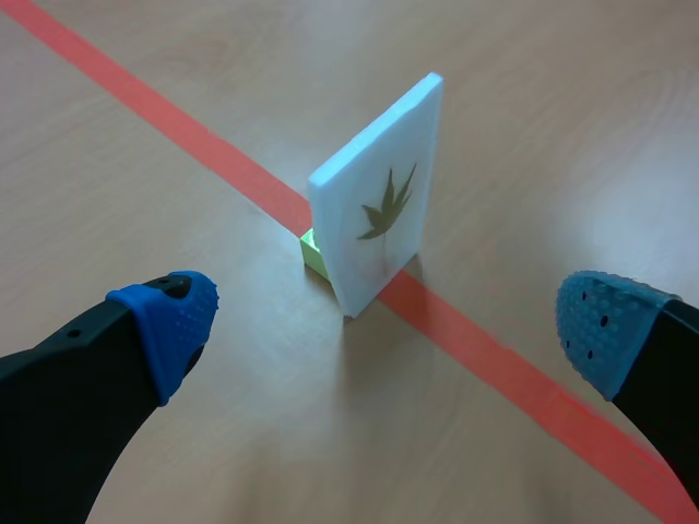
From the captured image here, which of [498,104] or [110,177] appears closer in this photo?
[110,177]

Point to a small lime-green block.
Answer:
(311,250)

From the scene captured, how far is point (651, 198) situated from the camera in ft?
0.699

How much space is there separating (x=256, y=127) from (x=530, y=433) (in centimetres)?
19.5

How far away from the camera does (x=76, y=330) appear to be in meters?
0.076

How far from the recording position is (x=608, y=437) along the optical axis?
16.1 centimetres

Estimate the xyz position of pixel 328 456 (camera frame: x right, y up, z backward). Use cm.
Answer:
(-0.9, -6.8, -15.5)

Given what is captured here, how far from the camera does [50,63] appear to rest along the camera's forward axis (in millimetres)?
251

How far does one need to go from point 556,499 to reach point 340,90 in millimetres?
222

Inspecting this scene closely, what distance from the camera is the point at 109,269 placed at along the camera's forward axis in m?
0.189

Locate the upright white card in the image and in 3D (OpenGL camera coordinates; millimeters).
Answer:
[367,180], at (4, 26, -126)

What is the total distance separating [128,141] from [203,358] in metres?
0.130

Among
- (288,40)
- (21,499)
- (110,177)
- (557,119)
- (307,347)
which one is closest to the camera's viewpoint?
(21,499)

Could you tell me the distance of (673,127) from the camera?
0.775 feet

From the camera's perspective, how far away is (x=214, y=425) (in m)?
0.160

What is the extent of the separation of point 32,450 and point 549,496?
15.6cm

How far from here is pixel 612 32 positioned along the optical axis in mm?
276

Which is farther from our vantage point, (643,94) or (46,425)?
(643,94)

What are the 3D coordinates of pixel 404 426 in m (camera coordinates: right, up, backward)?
(0.019, -0.059, -0.161)
